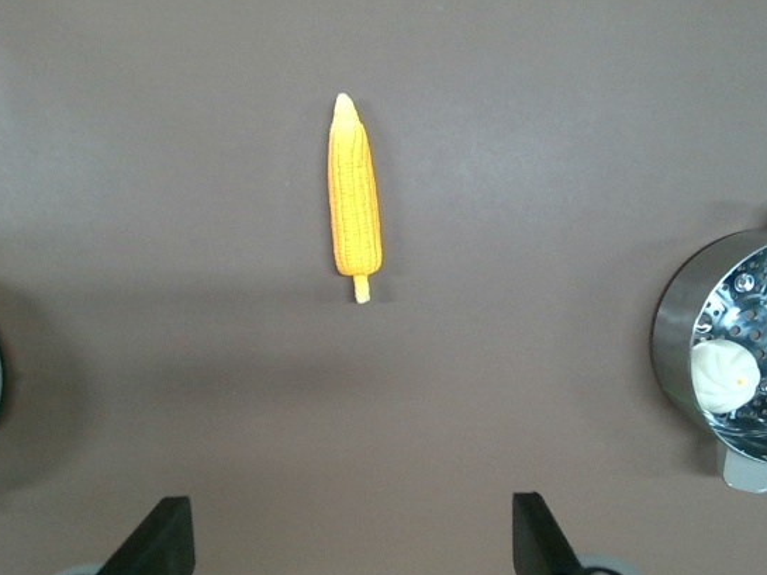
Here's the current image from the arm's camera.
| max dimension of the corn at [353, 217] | 20.9 centimetres |
